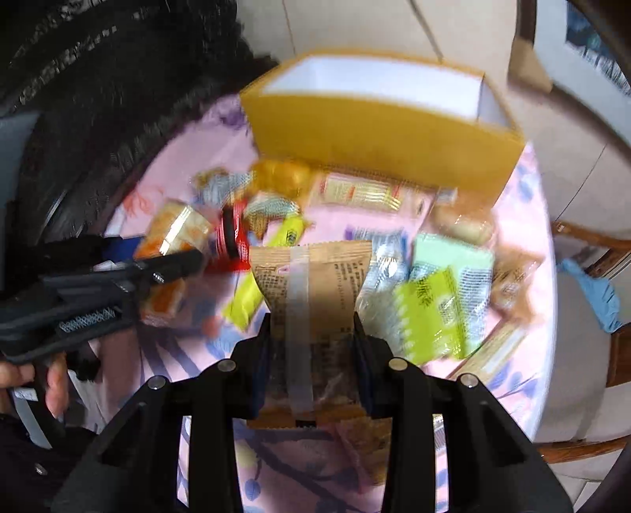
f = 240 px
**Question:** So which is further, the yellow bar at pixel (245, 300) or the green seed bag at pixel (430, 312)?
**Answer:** yellow bar

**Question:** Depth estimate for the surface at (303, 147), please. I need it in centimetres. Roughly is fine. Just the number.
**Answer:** 28

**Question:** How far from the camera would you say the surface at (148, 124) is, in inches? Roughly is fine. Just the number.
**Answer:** 14

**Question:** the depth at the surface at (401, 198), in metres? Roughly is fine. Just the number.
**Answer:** 0.26

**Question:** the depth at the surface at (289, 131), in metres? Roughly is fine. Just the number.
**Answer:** 0.27

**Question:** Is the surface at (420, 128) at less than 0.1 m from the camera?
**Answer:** no

